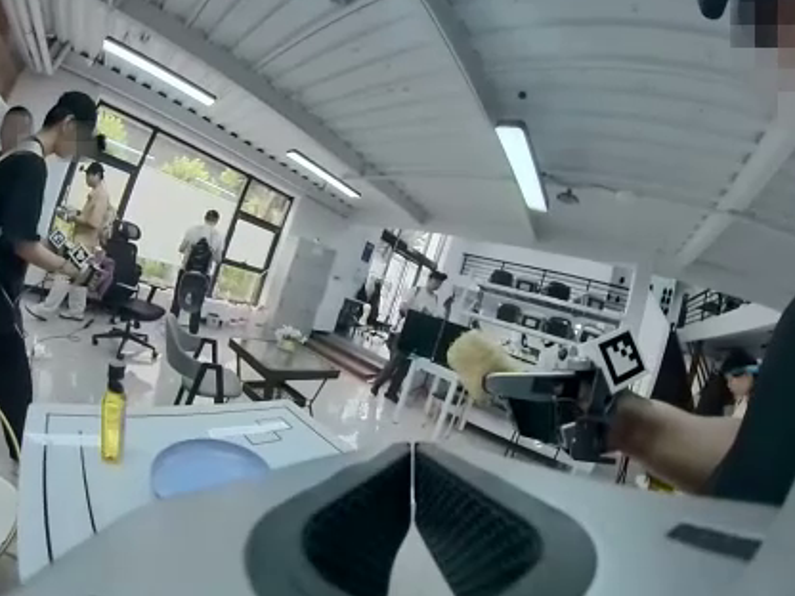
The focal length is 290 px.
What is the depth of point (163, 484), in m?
0.395
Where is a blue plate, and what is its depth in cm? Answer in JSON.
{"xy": [205, 467], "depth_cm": 50.1}
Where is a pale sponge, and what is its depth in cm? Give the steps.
Position in the image: (476, 361)
Endpoints: (458, 378), (501, 345)
Size in pixels = sqrt((501 - 458)**2 + (378 - 345)**2) = 54 px
Real size ~ 6.6 cm
Depth = focal length * real size / size in pixels = 290 * 6.6 / 54 = 35.4 cm
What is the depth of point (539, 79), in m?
1.519
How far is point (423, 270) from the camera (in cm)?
477.0
